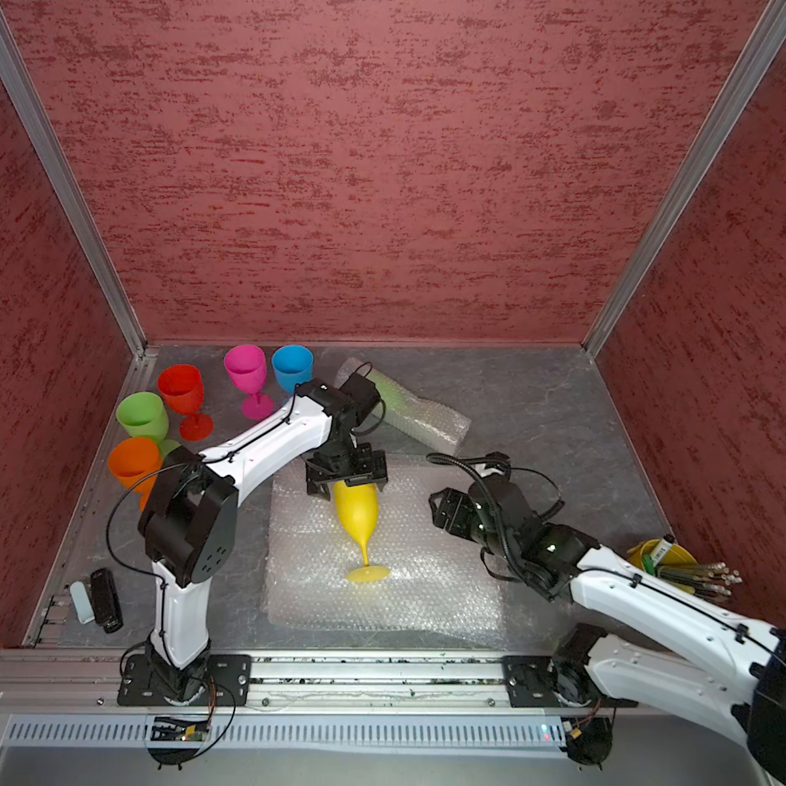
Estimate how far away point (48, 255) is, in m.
0.893
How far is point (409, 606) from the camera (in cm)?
80.5
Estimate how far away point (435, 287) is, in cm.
111.5
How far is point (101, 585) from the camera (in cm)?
82.6
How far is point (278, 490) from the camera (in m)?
0.928
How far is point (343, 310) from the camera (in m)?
1.169
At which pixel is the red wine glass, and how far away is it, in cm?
(181, 389), 91.5 cm
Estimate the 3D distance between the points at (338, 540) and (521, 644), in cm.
35.2
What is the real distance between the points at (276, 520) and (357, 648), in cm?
25.8
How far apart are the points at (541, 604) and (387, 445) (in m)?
0.416
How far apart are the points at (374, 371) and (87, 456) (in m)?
0.658
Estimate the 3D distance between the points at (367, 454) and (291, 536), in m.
0.230
